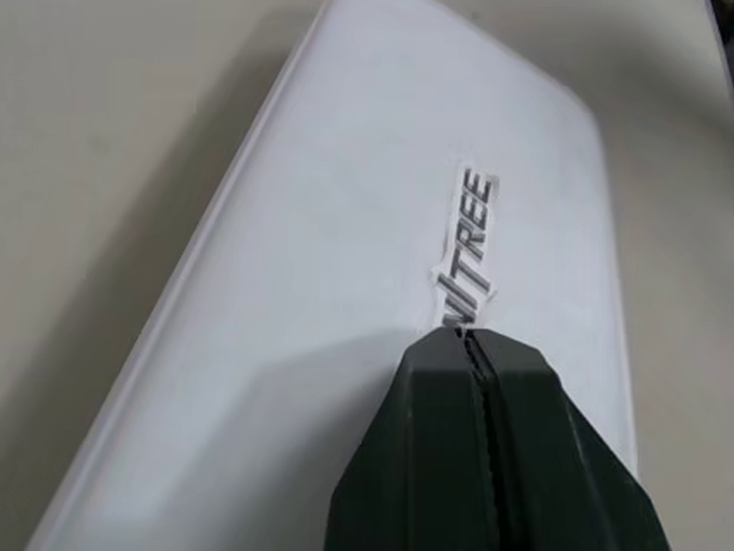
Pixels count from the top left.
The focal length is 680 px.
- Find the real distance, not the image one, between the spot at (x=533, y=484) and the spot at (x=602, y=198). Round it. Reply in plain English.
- In the real scene, the spot at (x=533, y=484) and the spot at (x=602, y=198) are separated by 12 cm, point to point.
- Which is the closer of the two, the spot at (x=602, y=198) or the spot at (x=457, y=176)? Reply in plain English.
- Looking at the spot at (x=602, y=198) and the spot at (x=457, y=176), the camera sits closer to the spot at (x=457, y=176).
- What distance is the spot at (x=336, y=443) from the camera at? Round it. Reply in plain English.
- The image puts the spot at (x=336, y=443) at a depth of 9 cm.
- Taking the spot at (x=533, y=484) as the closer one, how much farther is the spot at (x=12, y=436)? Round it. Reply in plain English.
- Behind the spot at (x=533, y=484), at a greater camera distance, sits the spot at (x=12, y=436), by 5 cm.
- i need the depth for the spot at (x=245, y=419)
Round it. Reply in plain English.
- The distance from the camera to the spot at (x=245, y=419) comes out to 9 cm.
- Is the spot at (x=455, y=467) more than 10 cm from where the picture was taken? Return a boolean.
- false
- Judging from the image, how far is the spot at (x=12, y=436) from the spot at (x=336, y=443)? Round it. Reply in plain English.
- The estimated distance from the spot at (x=336, y=443) to the spot at (x=12, y=436) is 5 cm.
